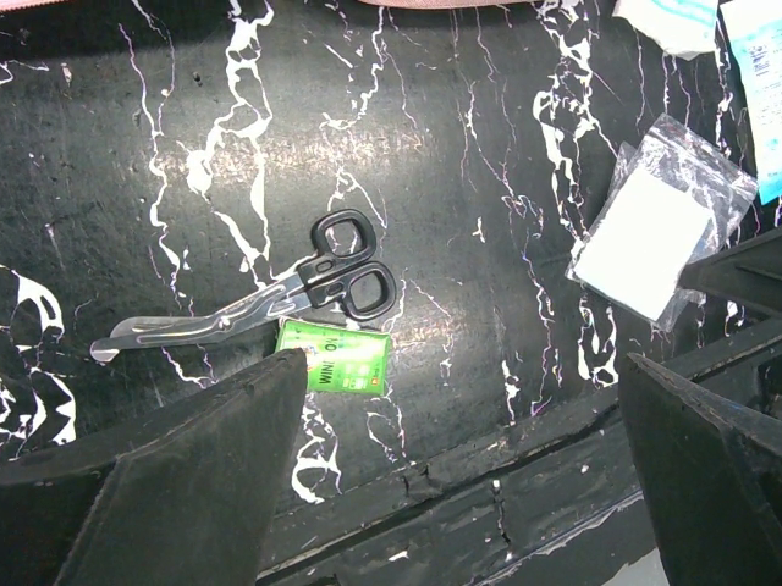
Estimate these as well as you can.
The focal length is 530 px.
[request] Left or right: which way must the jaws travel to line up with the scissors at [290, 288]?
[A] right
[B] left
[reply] [B]
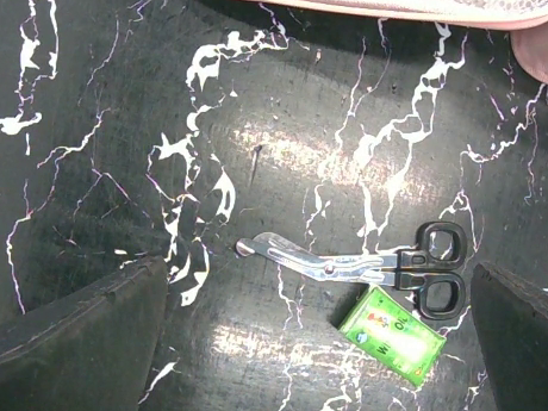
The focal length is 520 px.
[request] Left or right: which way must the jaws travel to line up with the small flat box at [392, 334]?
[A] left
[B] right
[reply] [B]
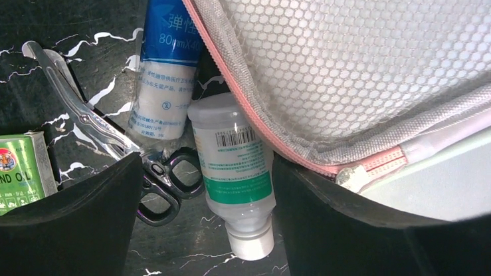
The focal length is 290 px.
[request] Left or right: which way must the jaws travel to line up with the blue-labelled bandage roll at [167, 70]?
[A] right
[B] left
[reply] [B]
